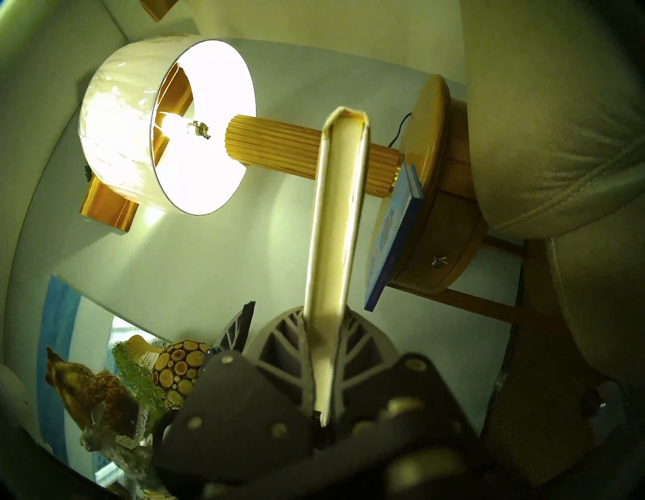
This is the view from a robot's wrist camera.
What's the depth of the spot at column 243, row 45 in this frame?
Somewhere near 1167 mm.
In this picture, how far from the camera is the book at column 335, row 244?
Around 103 mm.
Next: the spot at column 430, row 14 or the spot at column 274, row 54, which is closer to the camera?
The spot at column 430, row 14 is nearer the lens.
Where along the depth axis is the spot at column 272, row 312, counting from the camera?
Around 864 mm.
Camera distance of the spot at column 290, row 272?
893 mm.
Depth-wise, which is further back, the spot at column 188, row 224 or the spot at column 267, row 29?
Farther: the spot at column 267, row 29
